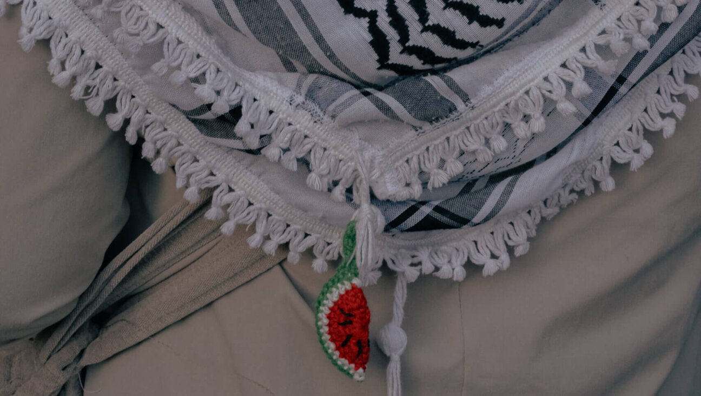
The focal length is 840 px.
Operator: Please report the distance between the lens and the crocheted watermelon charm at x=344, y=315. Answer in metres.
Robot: Around 0.486 metres.
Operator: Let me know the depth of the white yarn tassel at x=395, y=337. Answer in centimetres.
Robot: Maybe 52.3 centimetres.
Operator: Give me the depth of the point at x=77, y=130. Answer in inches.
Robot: 19.1 inches from the camera.
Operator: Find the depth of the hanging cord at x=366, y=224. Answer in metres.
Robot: It's about 0.488 metres away.
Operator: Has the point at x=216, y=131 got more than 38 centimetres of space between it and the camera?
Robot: yep
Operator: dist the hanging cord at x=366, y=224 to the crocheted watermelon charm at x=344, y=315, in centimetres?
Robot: They're about 5.4 centimetres apart.
